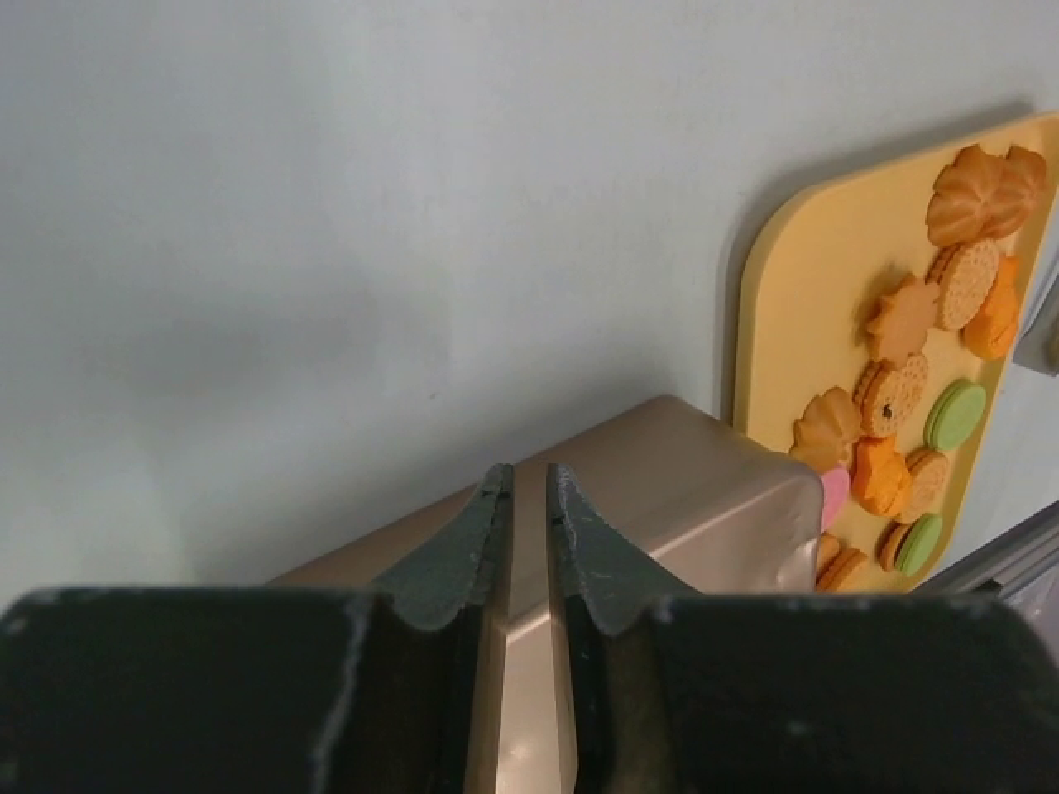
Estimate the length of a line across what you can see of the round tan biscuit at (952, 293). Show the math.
True size ~ 4.1 cm
Opposite edges: (937, 322), (981, 241)
Size in pixels = sqrt((981 - 937)**2 + (322 - 241)**2) = 92 px
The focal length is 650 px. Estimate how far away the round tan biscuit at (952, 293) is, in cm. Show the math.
Distance from the camera = focal length * true size / size in pixels = 650 * 4.1 / 92 = 29.0 cm
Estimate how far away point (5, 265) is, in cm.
12.1
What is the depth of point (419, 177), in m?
0.158
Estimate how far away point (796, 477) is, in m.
0.193
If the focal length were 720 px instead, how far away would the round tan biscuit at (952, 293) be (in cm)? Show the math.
Distance from the camera = focal length * true size / size in pixels = 720 * 4.1 / 92 = 32.1 cm
